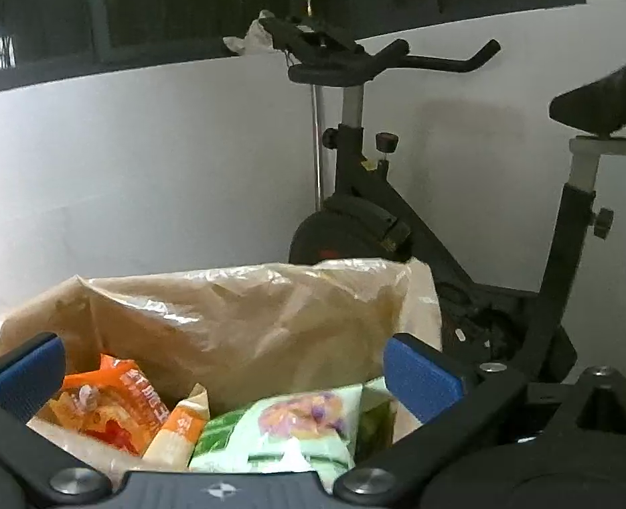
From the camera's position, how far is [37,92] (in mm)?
1010

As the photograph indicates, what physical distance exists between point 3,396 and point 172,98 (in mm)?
1283

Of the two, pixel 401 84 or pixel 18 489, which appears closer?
pixel 18 489

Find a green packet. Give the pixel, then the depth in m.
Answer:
(280, 424), 0.278 m

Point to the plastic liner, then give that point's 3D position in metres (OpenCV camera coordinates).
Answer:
[246, 313], at (-0.048, 0.043, 0.363)

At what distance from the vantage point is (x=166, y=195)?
127.2 cm

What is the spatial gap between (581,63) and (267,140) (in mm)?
910

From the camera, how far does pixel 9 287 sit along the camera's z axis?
102.3cm

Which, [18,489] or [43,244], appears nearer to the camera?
[18,489]

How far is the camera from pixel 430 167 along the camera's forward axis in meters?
1.351

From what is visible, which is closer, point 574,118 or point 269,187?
point 574,118

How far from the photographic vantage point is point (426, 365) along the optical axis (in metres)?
0.110

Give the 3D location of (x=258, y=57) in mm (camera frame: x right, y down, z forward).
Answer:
(-150, -587, 1420)

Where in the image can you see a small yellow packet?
(176,434)

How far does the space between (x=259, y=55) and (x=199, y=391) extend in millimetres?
1266

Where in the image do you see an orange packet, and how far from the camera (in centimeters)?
(119, 404), 34.7 centimeters

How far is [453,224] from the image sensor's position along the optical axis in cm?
134.4

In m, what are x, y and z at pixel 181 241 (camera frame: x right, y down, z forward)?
(-0.352, -0.034, 1.316)

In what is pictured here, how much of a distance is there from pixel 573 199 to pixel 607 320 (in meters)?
0.426

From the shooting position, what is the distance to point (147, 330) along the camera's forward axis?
382mm

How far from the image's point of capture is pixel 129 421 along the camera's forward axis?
343mm
